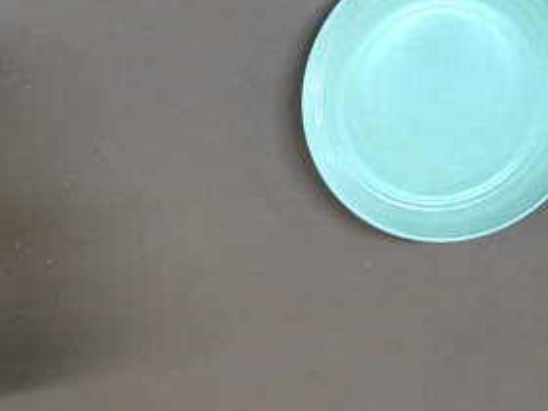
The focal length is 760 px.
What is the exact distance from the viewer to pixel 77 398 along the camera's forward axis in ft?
1.894

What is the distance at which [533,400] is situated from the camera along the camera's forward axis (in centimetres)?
60.7

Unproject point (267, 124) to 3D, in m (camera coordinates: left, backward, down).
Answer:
(0.006, -0.545, -0.057)

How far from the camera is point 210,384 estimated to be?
22.97 inches

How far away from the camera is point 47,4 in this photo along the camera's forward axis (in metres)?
0.514

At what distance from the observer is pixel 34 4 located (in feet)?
1.682

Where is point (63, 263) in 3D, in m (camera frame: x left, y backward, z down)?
(0.158, -0.553, 0.043)

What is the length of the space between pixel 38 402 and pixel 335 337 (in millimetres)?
237

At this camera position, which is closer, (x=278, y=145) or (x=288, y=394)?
(x=278, y=145)

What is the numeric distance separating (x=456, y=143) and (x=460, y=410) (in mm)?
209

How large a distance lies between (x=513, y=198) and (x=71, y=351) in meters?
0.343

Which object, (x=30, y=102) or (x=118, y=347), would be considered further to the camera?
(x=118, y=347)

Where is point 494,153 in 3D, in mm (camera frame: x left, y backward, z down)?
(-152, -555, -36)

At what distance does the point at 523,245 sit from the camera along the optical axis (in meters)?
0.579

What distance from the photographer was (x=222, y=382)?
22.98 inches

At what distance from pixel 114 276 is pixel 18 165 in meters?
0.109

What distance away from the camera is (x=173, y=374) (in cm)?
58.0

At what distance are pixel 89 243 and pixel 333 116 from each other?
19.9 cm

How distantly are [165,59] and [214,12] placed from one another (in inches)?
1.83

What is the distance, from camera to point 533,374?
0.602 meters

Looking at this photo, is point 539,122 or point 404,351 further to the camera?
point 404,351
